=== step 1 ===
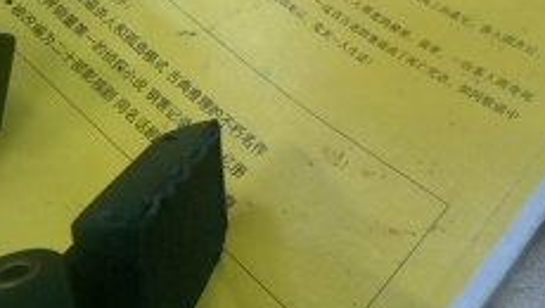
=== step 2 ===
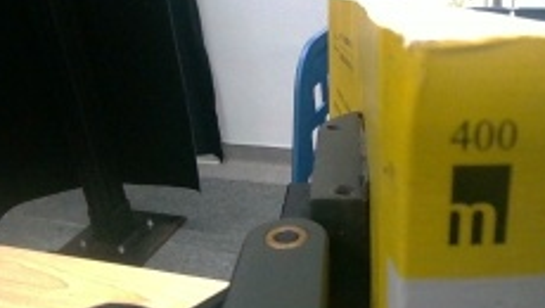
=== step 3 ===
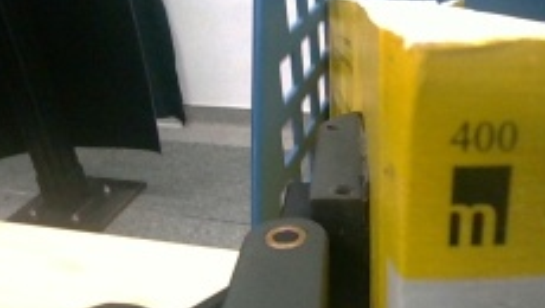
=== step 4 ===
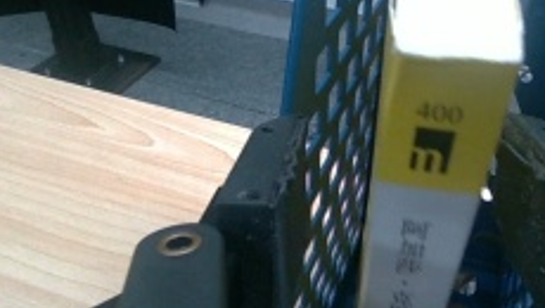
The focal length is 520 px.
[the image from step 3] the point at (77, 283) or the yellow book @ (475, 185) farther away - the point at (77, 283)
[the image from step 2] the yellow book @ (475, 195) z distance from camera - 0.049 m
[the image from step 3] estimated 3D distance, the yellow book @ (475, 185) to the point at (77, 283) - 0.404 m
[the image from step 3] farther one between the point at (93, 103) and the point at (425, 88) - the point at (93, 103)
